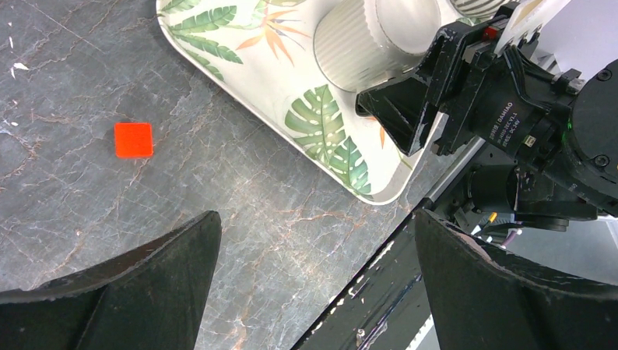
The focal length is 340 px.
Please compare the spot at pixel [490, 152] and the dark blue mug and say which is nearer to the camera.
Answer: Not in frame.
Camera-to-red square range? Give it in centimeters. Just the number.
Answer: 26
